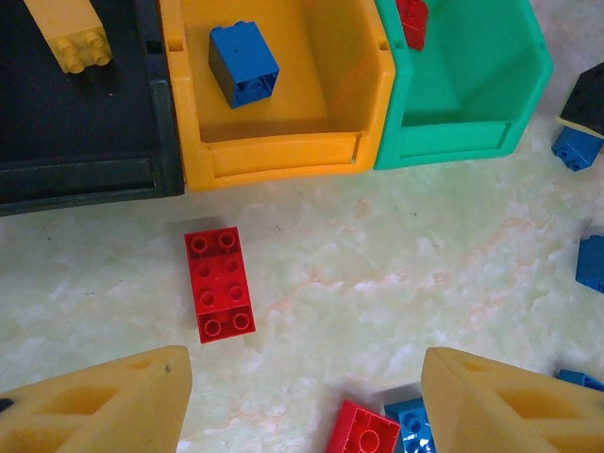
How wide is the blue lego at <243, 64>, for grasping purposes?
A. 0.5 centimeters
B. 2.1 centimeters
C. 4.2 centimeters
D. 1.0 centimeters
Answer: C. 4.2 centimeters
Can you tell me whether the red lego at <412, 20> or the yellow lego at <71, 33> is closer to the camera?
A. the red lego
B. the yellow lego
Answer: B. the yellow lego
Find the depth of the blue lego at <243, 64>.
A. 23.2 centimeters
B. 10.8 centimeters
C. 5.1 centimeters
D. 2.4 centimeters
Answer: A. 23.2 centimeters
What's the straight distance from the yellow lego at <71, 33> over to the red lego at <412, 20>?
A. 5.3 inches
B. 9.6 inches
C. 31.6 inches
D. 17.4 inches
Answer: B. 9.6 inches
